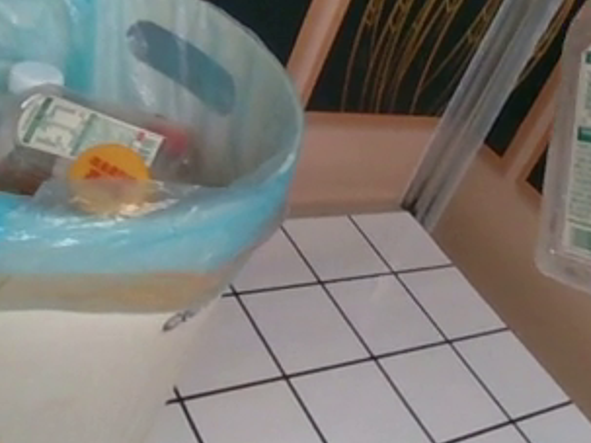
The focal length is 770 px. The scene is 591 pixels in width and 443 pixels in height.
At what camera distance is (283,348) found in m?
0.692

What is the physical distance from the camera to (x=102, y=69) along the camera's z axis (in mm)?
483

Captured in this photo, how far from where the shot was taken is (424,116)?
0.919 metres

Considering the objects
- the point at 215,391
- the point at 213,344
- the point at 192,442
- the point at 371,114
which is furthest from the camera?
the point at 371,114

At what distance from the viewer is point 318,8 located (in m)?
0.730

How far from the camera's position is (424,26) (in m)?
0.816

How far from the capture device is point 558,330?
2.818ft

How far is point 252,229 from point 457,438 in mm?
428

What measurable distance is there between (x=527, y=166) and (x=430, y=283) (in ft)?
0.600

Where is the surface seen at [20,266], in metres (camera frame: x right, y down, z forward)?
(-0.093, 0.015, 0.263)

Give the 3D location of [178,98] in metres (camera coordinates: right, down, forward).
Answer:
(-0.073, -0.077, 0.479)

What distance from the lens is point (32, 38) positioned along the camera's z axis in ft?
1.516

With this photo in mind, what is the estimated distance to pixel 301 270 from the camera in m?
0.786

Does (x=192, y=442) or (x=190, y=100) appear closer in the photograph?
(x=190, y=100)

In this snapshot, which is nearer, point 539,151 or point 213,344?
point 213,344

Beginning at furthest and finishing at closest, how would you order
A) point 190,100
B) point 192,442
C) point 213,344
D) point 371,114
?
point 371,114 → point 213,344 → point 192,442 → point 190,100

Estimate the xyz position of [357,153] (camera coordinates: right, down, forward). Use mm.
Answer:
(74, -80, 901)

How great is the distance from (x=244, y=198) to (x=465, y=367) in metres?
0.508

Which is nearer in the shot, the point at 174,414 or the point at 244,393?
the point at 174,414

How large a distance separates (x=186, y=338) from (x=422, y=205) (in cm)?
65.9

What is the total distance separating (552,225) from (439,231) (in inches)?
28.60

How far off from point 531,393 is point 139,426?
0.473 m

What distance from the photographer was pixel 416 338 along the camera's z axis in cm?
76.7
